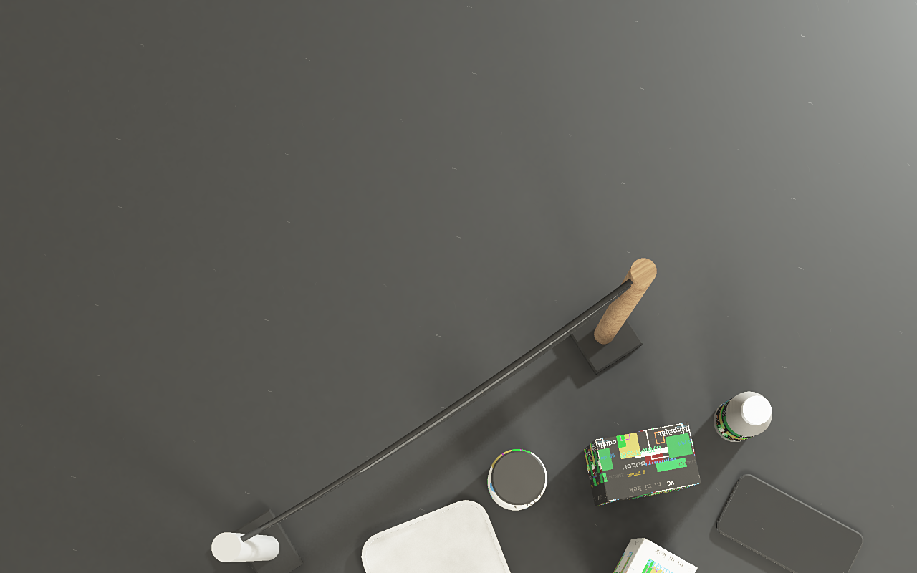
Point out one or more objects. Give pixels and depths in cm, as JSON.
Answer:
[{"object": "box", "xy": [642, 463], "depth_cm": 162.0}, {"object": "phone", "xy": [787, 529], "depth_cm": 176.1}]

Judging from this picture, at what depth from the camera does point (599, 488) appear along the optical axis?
1.680 m

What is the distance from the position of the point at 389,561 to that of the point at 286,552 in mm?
115

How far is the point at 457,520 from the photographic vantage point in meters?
1.770

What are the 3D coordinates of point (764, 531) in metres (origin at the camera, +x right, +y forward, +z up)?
(0.344, 1.761, -0.276)

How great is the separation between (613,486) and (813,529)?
0.942 feet

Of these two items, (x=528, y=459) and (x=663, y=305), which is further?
(x=663, y=305)

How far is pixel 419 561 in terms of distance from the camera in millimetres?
1763

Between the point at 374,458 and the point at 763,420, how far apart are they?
0.423 m

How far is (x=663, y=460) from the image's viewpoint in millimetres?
1621

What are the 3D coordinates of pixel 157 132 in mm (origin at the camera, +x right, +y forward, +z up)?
(-355, 1851, 182)

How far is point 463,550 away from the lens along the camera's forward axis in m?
1.765

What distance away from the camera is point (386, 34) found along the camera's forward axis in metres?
1.869

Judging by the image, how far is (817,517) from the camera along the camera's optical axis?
176.3 centimetres

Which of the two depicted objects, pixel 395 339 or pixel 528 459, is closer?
pixel 528 459

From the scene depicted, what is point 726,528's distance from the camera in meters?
1.762

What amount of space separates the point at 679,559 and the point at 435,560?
0.288m
